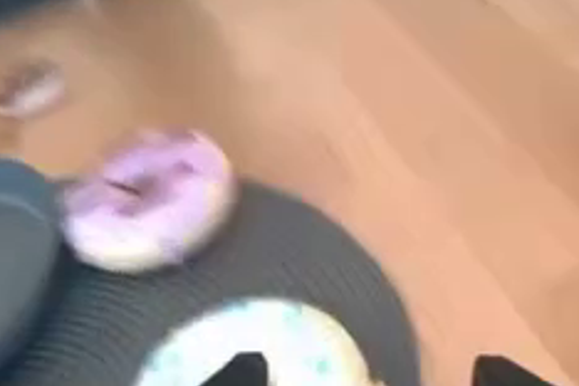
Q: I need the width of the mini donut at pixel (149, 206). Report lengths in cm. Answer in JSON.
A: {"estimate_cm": 7.8}
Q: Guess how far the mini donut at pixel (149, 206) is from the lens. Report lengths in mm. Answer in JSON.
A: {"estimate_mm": 353}
